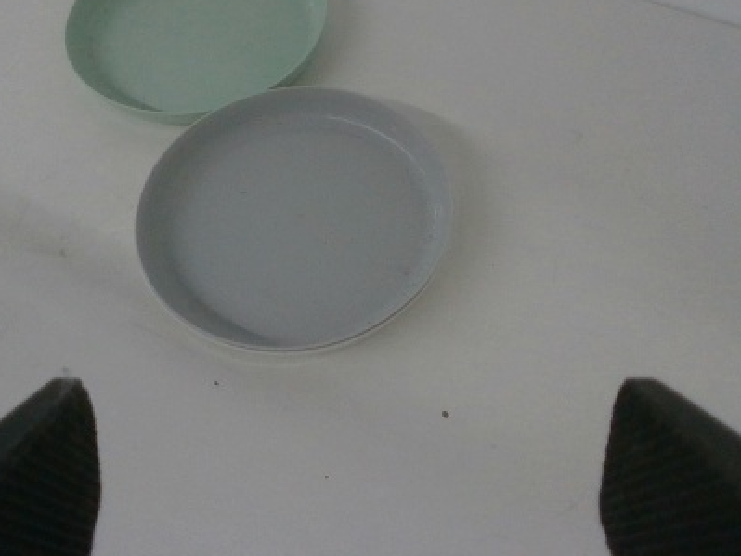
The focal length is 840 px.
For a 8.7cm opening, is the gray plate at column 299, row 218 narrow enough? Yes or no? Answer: No.
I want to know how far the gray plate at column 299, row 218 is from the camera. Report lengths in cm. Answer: 50.3
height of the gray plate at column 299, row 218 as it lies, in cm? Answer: 1.6
